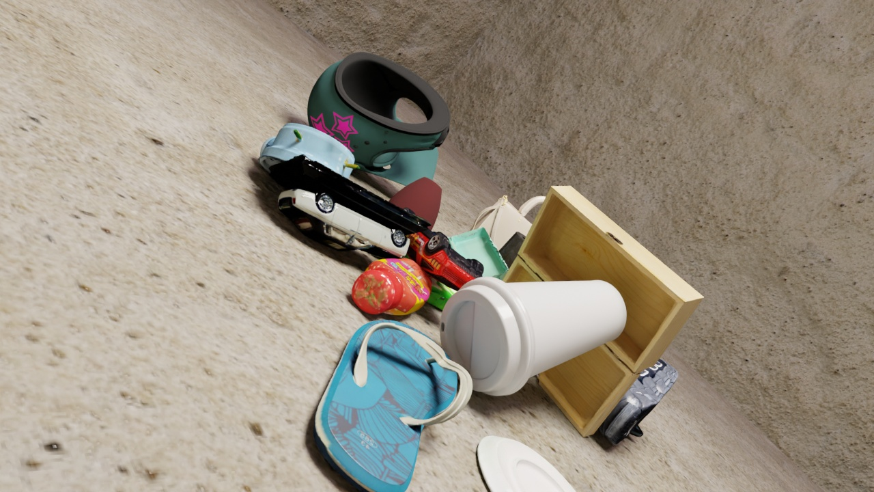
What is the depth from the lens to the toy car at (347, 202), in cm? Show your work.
Opposite edges: (269, 173), (408, 246)
Actual size across the line of sight ≈ 18.9 cm
Size in the image = sqrt((408 - 269)^2 + (246 - 173)^2) = 157 px
Focal length ≈ 630 px
Distance = focal length * actual size / size in the image = 630 * 18.9 / 157 = 75.8 cm
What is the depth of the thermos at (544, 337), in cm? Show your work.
Opposite edges: (455, 362), (607, 282)
Actual size across the line of sight ≈ 20.4 cm
Size in the image = sqrt((607 - 455)^2 + (362 - 282)^2) = 172 px
Distance = focal length * actual size / size in the image = 630 * 20.4 / 172 = 74.7 cm
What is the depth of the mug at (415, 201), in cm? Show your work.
Opposite edges: (391, 196), (434, 224)
Actual size across the line of sight ≈ 8.4 cm
Size in the image = sqrt((434 - 391)^2 + (224 - 196)^2) = 51 px
Distance = focal length * actual size / size in the image = 630 * 8.4 / 51 = 103.8 cm
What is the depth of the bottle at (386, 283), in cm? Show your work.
Opposite edges: (352, 286), (431, 286)
Actual size across the line of sight ≈ 9.1 cm
Size in the image = 431 - 352 = 79 px
Distance = focal length * actual size / size in the image = 630 * 9.1 / 79 = 72.6 cm
